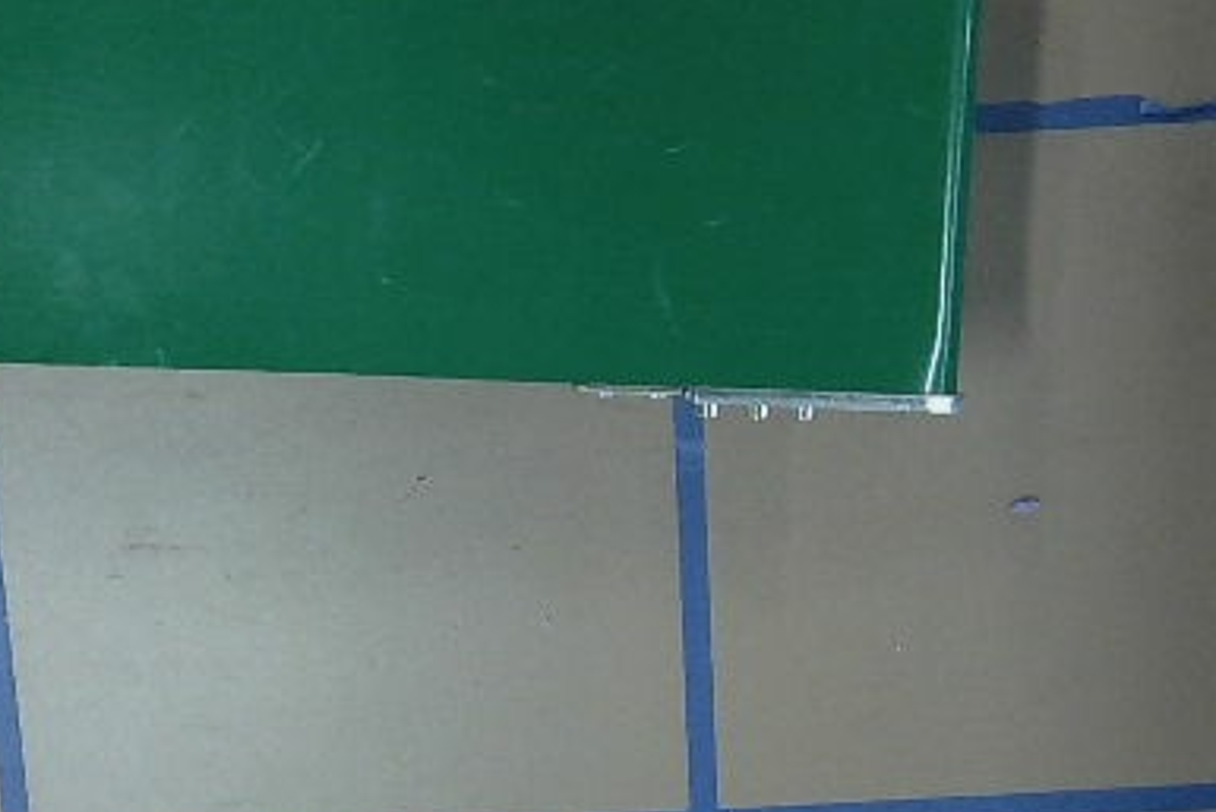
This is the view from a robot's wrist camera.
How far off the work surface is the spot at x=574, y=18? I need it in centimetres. 7.0
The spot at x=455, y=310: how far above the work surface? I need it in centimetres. 7.3
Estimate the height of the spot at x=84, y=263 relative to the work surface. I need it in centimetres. 7.2
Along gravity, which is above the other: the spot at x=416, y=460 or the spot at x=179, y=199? spot at x=179, y=199
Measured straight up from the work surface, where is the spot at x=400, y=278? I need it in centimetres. 7.2
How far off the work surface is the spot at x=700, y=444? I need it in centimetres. 0.0
